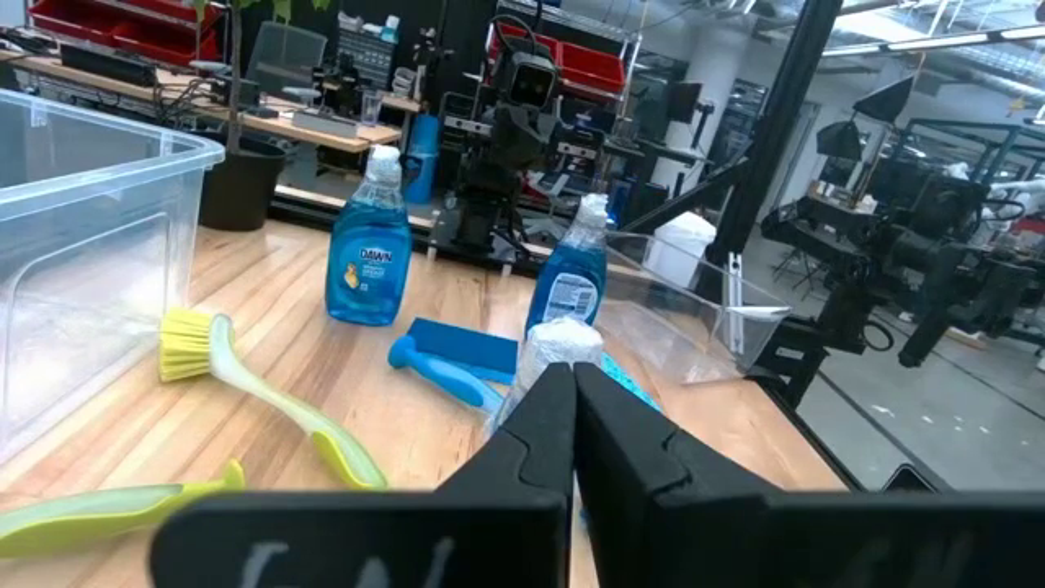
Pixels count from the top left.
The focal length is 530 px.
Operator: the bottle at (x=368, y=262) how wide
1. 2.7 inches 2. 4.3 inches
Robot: 1.
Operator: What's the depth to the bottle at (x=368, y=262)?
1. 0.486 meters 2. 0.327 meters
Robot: 1.
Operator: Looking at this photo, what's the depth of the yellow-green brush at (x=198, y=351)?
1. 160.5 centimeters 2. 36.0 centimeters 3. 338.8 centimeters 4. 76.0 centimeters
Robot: 2.
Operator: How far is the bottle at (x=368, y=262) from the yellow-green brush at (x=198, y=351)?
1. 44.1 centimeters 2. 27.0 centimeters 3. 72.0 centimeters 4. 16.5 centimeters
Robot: 4.
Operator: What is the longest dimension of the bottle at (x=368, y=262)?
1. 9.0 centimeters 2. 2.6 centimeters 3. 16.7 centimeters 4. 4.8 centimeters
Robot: 3.
